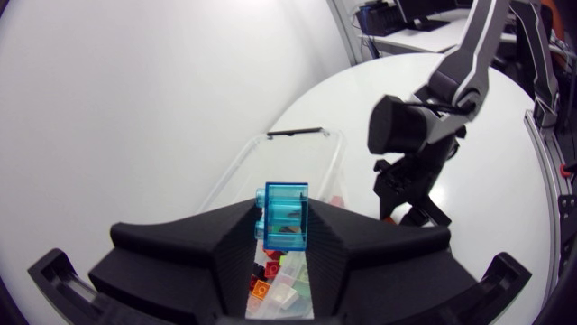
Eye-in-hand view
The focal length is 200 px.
The point at [298, 22] and the translucent blue brick at [284, 214]: distance (millimetres)? Return JSON.
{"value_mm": 1063}

The container at [306, 143] and the point at [435, 254]: distance (millimetres)? Return JSON.
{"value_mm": 300}

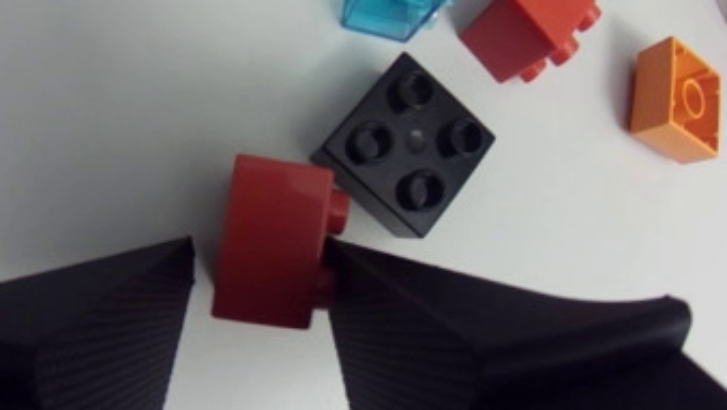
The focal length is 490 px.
The black brick at [408, 144] and the red brick at [537, 9]: distance (millimetres)? Return JSON.
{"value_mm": 47}

The orange brick at [674, 99] and the point at [397, 162]: distance (millimetres)? Return JSON.
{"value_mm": 106}

